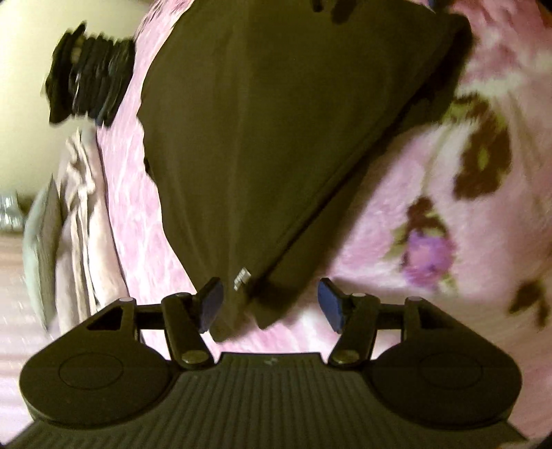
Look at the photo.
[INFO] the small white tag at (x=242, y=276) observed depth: 187 millimetres
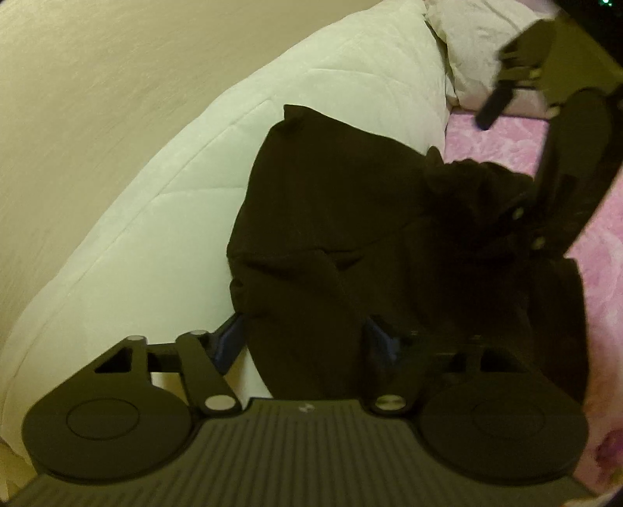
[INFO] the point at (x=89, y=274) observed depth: 206 millimetres
